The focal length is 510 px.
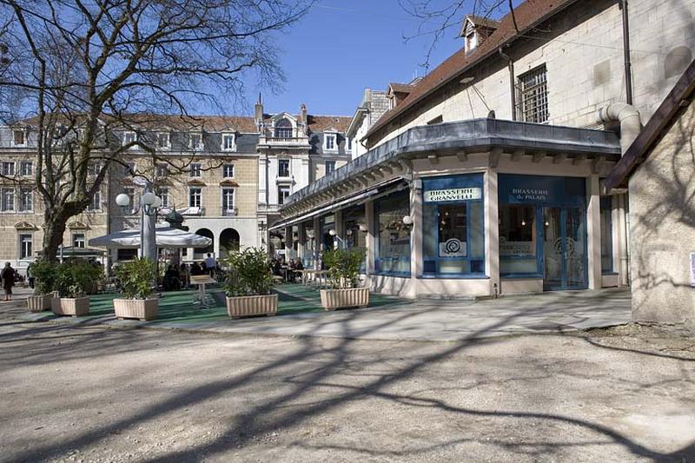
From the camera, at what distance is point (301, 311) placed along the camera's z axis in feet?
40.4

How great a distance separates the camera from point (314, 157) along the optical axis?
51688 millimetres

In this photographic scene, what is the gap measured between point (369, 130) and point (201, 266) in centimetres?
1412

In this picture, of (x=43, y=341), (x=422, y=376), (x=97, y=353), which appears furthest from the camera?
(x=43, y=341)

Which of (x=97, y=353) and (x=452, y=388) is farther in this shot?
(x=97, y=353)

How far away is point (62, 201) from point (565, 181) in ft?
51.1

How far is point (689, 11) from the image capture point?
1292cm

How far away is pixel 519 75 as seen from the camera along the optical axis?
18.4 metres

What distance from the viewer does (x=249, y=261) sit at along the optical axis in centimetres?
1117

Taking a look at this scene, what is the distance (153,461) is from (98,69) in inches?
522

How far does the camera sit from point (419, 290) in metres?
13.9

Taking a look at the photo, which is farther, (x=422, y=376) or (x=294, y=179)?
(x=294, y=179)

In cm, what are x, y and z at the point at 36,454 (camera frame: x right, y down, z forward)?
(-232, 167, 384)

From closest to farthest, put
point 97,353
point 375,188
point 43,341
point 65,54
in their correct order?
point 97,353 < point 43,341 < point 65,54 < point 375,188

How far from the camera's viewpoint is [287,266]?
83.6 feet

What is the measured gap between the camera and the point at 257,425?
4387mm

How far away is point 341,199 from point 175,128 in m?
6.03

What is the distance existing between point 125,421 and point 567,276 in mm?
12945

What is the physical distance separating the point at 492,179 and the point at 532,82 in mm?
6693

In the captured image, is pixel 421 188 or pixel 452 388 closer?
pixel 452 388

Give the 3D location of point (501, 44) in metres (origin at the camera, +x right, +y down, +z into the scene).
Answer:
(5.33, -6.46, 17.78)

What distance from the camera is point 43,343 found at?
9.30 meters

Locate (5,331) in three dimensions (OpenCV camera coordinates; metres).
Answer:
(-7.44, 2.17, 11.19)
